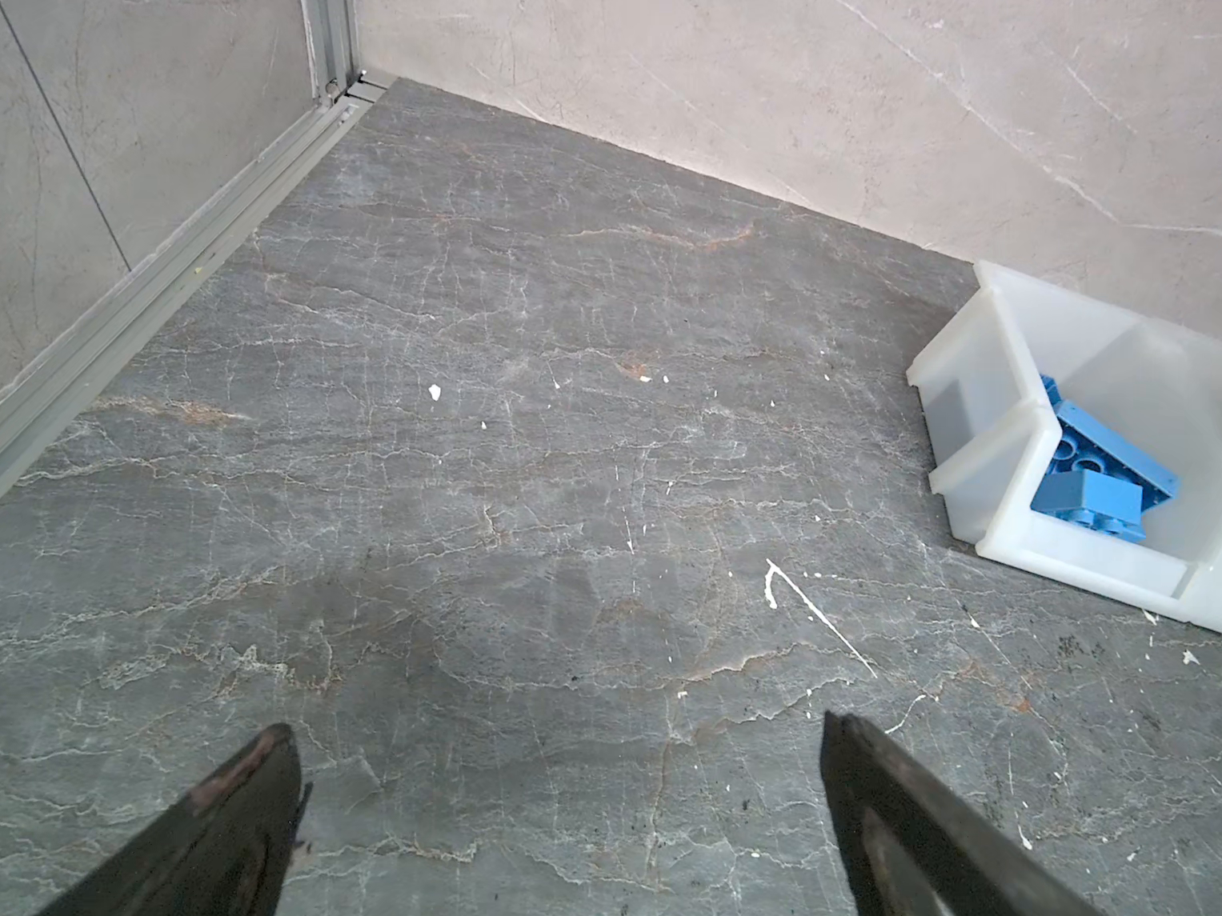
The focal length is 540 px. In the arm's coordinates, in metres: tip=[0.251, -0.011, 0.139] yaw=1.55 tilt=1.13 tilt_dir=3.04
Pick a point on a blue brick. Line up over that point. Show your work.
Blue brick: at (1084, 498)
Where the gripper would land: (499, 836)
Offset right in the image ≈ 0.279 m
Offset up in the image ≈ 0.129 m
Image right, in the arm's axes = (cos(yaw), sin(yaw)) = (cos(1.55), sin(1.55)) = (0.021, 1.000)
Image up, in the arm's axes = (-sin(yaw), cos(yaw)) = (-1.000, 0.021)
Move = offset right × image right + offset up × image up = 0.279 × (0.021, 1.000) + 0.129 × (-1.000, 0.021) = (-0.123, 0.282) m
New position = tip + move = (0.251, -0.011) + (-0.123, 0.282) = (0.128, 0.271) m
Distance to move = √((-0.123)² + 0.282²) = 0.308 m
Already lined up (within 0.02 m)? 0.308 ≥ 0.02, so no
